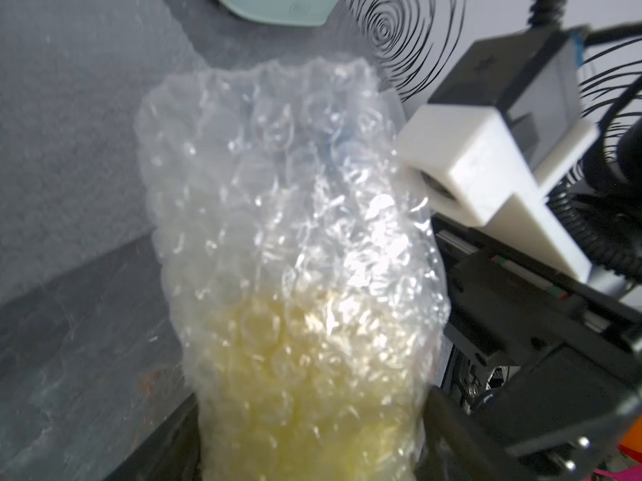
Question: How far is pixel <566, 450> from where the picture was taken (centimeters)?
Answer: It's 9.4 cm away.

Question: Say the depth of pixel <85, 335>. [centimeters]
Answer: Its depth is about 16.8 cm.

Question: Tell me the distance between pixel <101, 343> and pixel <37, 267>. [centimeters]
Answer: ~5.8 cm

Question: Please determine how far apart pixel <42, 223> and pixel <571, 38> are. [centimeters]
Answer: That's roughly 27.4 cm.

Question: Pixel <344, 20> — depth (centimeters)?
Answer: Around 53.1 cm.

